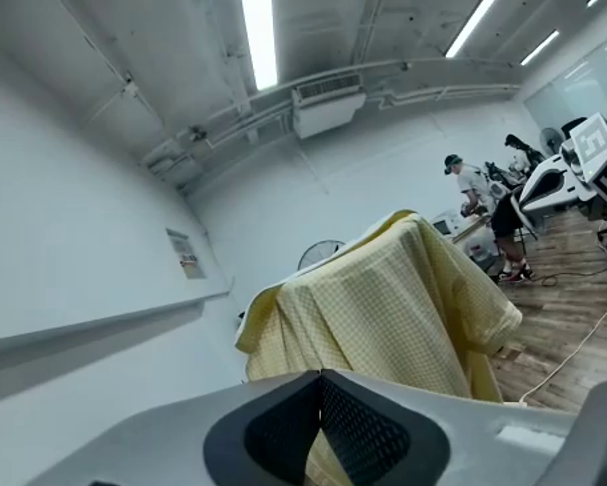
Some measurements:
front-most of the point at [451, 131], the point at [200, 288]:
point at [200, 288]
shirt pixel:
[389, 313]
